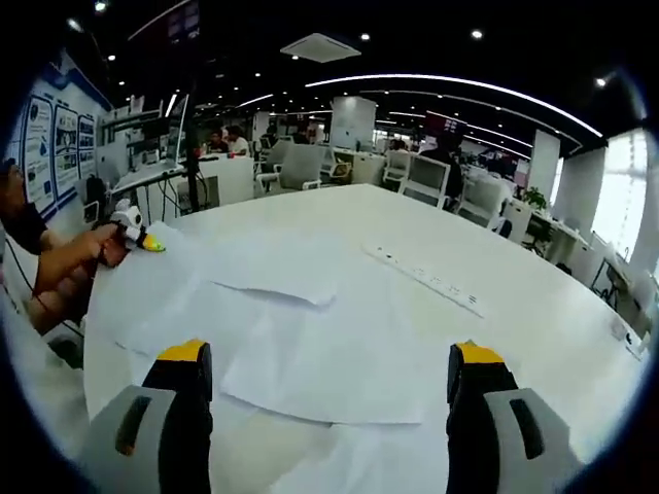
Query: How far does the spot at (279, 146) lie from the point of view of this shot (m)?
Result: Around 2.807 m
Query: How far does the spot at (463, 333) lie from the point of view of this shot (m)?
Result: Around 0.265 m
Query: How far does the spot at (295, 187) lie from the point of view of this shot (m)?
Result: Around 2.124 m
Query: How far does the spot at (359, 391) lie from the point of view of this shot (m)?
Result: Around 0.192 m
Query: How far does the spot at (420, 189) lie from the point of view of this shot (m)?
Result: Around 1.993 m
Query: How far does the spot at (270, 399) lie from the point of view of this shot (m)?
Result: Around 0.173 m
